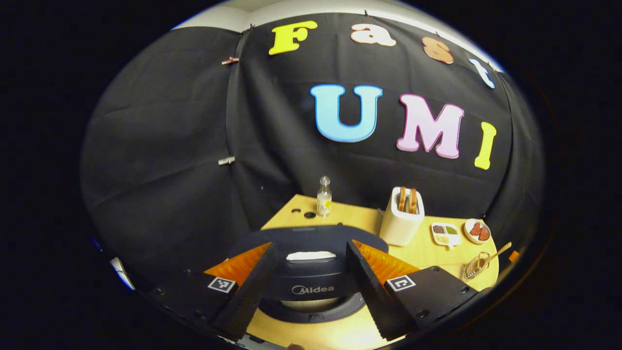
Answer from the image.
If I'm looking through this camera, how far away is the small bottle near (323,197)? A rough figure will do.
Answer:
Close to 64 centimeters.
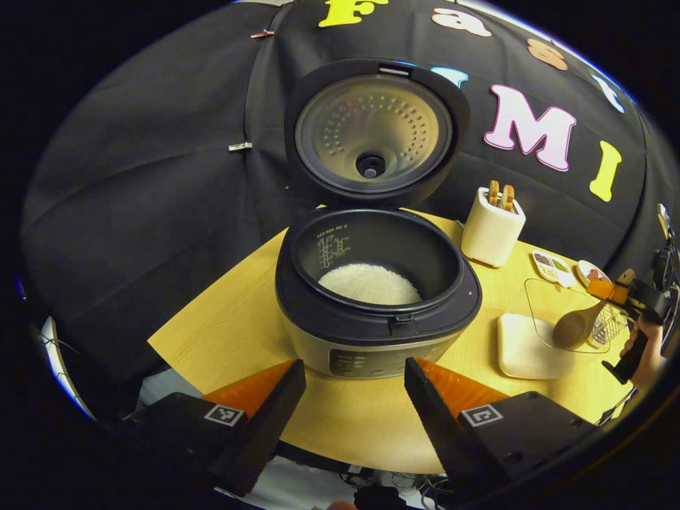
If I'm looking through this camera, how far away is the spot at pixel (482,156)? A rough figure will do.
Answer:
Close to 58 centimeters.
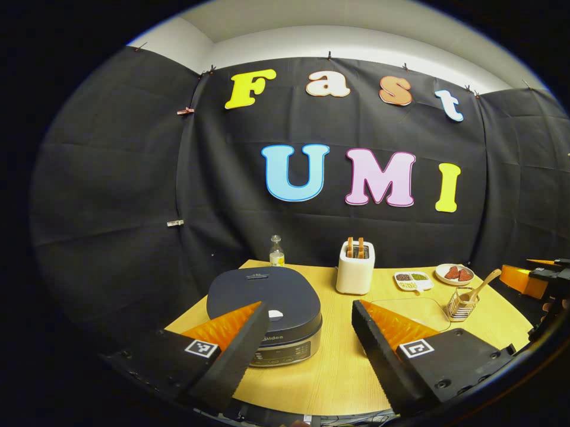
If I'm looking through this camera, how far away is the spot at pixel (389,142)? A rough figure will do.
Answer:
Close to 74 centimeters.
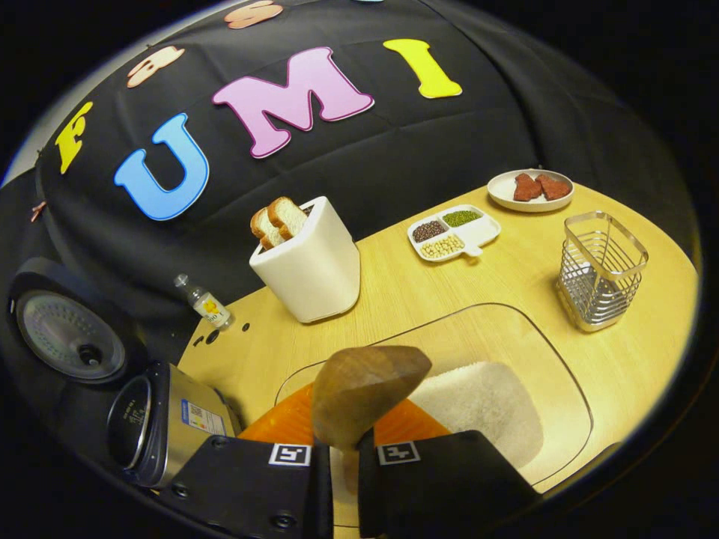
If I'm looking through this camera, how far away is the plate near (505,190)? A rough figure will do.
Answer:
Close to 46 centimeters.
